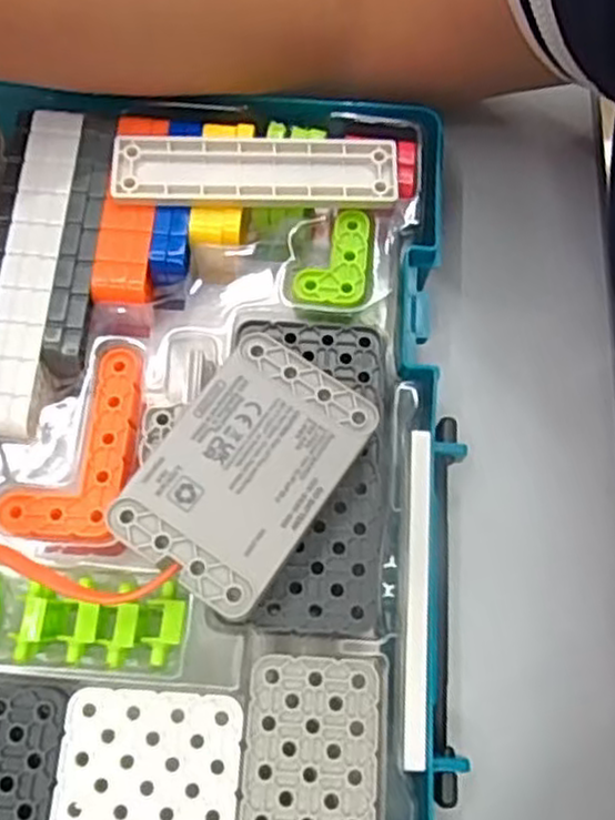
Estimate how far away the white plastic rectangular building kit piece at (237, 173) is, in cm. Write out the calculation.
Edges: (110, 171), (397, 174)
Actual size ≈ 10.3 cm
Size in pixels = √((397 - 110)² + (174 - 171)²) = 287 px
Focal length ≈ 800 px
Depth = focal length · actual size / size in pixels = 800 · 10.3 / 287 = 28.7 cm
